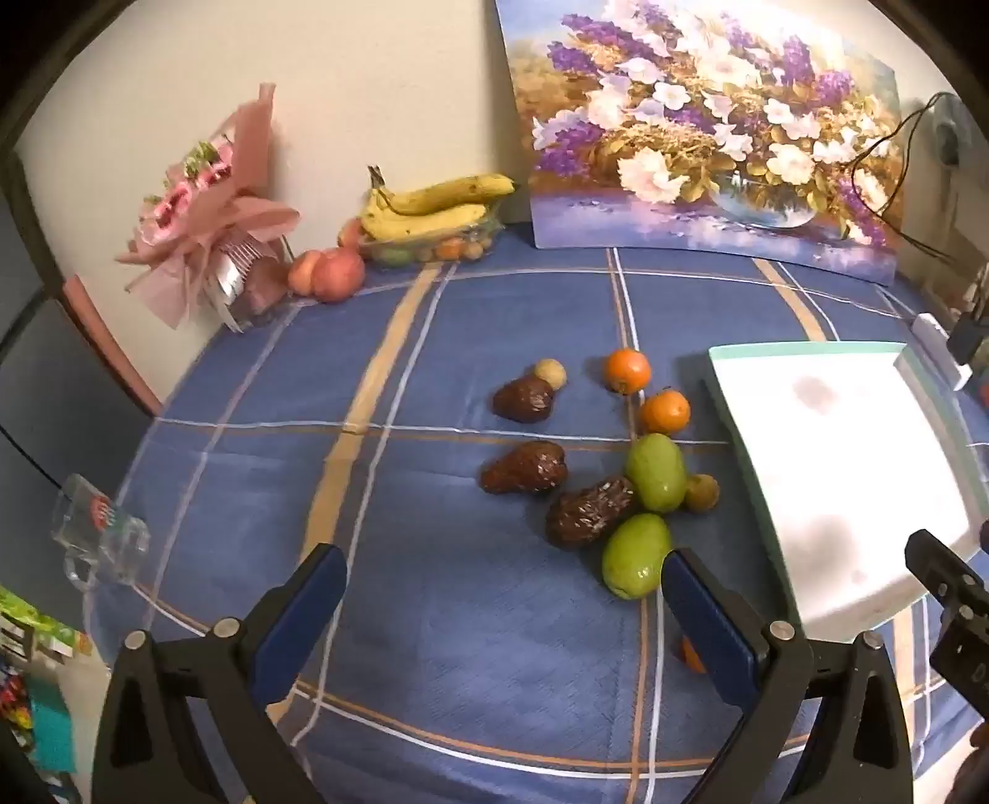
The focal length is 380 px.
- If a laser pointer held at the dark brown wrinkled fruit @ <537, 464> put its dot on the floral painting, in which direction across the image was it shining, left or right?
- Right
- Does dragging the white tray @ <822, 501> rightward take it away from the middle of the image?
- Yes
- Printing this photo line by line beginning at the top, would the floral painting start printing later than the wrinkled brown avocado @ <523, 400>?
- No
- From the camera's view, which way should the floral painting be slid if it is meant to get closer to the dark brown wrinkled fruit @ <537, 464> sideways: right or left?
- Left
